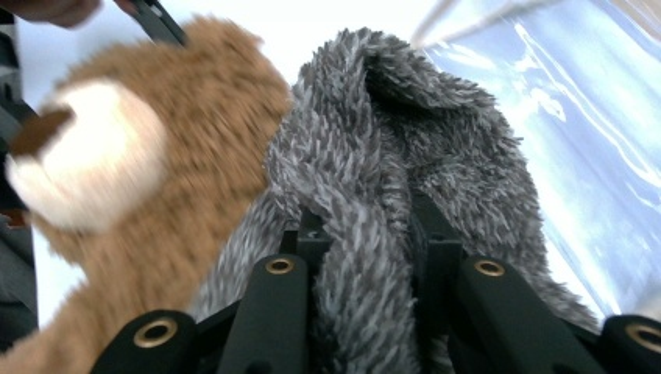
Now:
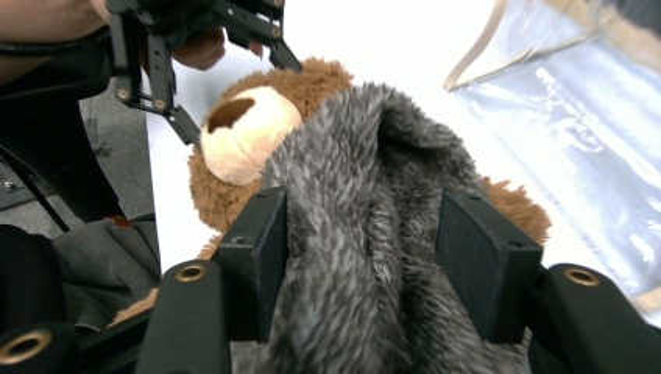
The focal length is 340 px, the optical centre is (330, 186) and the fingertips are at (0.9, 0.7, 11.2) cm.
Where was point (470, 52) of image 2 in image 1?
[437, 5]
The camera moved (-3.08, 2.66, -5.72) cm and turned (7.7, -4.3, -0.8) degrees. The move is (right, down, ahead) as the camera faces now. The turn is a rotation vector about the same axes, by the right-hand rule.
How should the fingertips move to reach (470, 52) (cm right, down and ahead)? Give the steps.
Match in image 1: (437, 5)
Lens distortion: small
Corrected for the turn = (437, 5) rotated by (-7.7, 4.3, 0.8) degrees = (461, 58)
Parallax in x = 461 - 470 = -9 px, too small to triangulate
Depth by eye: about 30.0 cm
Right of the camera: about 12.5 cm
Down from the camera: about -12.0 cm
From the fingertips = (right, down, depth) - fingertips = (12.5, -12.0, 30.0) - (0.9, 0.7, 11.2) = (11.6, -12.7, 18.8) cm
Between the fingers? no
